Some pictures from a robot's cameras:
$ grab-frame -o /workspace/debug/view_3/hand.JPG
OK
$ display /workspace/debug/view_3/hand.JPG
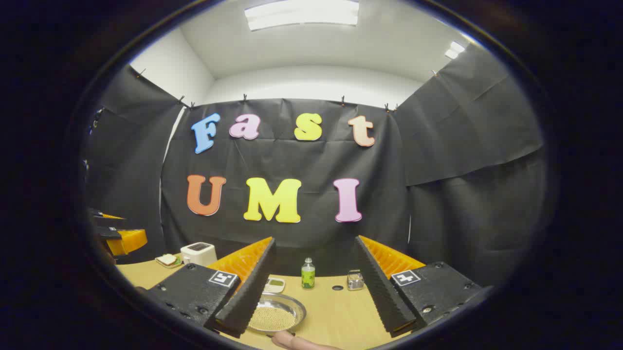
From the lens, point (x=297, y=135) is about 1.070m away.
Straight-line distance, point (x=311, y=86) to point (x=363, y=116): 0.745m.
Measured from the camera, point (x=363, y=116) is 1.149m away.
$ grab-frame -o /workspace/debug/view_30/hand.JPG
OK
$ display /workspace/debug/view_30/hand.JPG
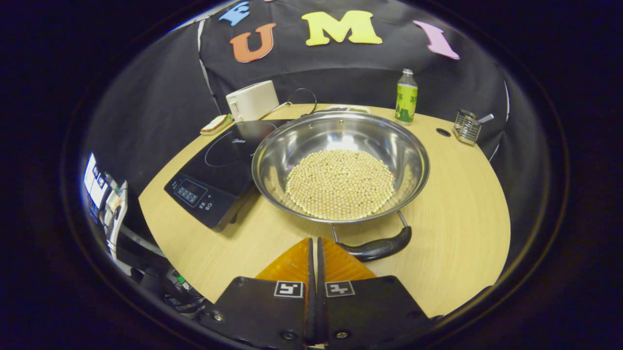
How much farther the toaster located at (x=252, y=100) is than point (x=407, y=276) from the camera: 0.339m.
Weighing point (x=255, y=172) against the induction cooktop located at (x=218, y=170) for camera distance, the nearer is point (x=255, y=172).
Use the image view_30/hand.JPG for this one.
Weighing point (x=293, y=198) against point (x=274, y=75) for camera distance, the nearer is point (x=293, y=198).
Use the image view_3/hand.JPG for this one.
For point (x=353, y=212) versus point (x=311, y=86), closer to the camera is point (x=353, y=212).
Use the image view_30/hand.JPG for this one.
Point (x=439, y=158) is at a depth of 0.277m.
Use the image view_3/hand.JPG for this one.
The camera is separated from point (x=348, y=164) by 1.028m.
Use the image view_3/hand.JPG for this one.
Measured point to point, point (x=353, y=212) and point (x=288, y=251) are 0.484m apart.
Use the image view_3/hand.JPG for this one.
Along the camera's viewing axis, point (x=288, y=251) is 0.842m out.
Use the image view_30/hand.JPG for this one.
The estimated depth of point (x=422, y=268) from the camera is 0.136m.
